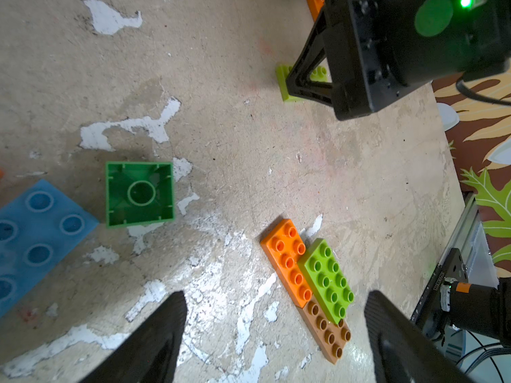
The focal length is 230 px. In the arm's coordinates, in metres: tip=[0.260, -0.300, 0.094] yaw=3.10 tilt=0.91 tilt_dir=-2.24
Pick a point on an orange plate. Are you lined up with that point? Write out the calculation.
Orange plate: at (286, 261)
Going straight down, the gripper lands at: (208, 275)
Gap right in the image: about 0.058 m
Gap up in the image: about 0.006 m
Image right, in the arm's axes = (cos(yaw), sin(yaw)) = (cos(3.10), sin(3.10)) = (-0.999, 0.042)
Image up, in the arm's axes = (-sin(yaw), cos(yaw)) = (-0.042, -0.999)
Move = gap right * image right + gap up * image up = 0.058 * (-0.999, 0.042) + 0.006 * (-0.042, -0.999) = (-0.058, -0.004) m
Goal = tip + move = (0.260, -0.300) + (-0.058, -0.004) = (0.202, -0.304) m
Distance to move = sqrt((-0.058)^2 + (-0.004)^2) = 0.058 m
Lined up (within 0.02 m)? 0.058 >= 0.02, so no
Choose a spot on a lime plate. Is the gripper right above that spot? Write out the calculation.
Lime plate: at (326, 278)
Going straight down, the gripper lands at: (208, 275)
Gap right in the image: about 0.096 m
Gap up in the image: about -0.010 m
Image right, in the arm's axes = (cos(yaw), sin(yaw)) = (cos(3.10), sin(3.10)) = (-0.999, 0.042)
Image up, in the arm's axes = (-sin(yaw), cos(yaw)) = (-0.042, -0.999)
Move = gap right * image right + gap up * image up = 0.096 * (-0.999, 0.042) + (-0.010) * (-0.042, -0.999) = (-0.095, 0.014) m
Goal = tip + move = (0.260, -0.300) + (-0.095, 0.014) = (0.165, -0.286) m
Distance to move = sqrt((-0.095)^2 + 0.014^2) = 0.096 m
Lined up (within 0.02 m)? 0.096 >= 0.02, so no
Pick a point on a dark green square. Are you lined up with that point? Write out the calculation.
Dark green square: at (139, 193)
Going straight down, the gripper lands at: (208, 275)
Gap right in the image: about -0.049 m
Gap up in the image: about 0.048 m
Image right, in the arm's axes = (cos(yaw), sin(yaw)) = (cos(3.10), sin(3.10)) = (-0.999, 0.042)
Image up, in the arm's axes = (-sin(yaw), cos(yaw)) = (-0.042, -0.999)
Move = gap right * image right + gap up * image up = -0.049 * (-0.999, 0.042) + 0.048 * (-0.042, -0.999) = (0.047, -0.050) m
Goal = tip + move = (0.260, -0.300) + (0.047, -0.050) = (0.307, -0.350) m
Distance to move = sqrt(0.047^2 + (-0.050)^2) = 0.069 m
Lined up (within 0.02 m)? 0.069 >= 0.02, so no
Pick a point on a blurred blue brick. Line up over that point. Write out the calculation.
Blurred blue brick: at (8, 250)
Going straight down, the gripper lands at: (208, 275)
Gap right in the image: about -0.095 m
Gap up in the image: about 0.021 m
Image right, in the arm's axes = (cos(yaw), sin(yaw)) = (cos(3.10), sin(3.10)) = (-0.999, 0.042)
Image up, in the arm's axes = (-sin(yaw), cos(yaw)) = (-0.042, -0.999)
Move = gap right * image right + gap up * image up = -0.095 * (-0.999, 0.042) + 0.021 * (-0.042, -0.999) = (0.094, -0.025) m
Goal = tip + move = (0.260, -0.300) + (0.094, -0.025) = (0.354, -0.325) m
Distance to move = sqrt(0.094^2 + (-0.025)^2) = 0.097 m
Already lined up (within 0.02 m)? 0.097 >= 0.02, so no
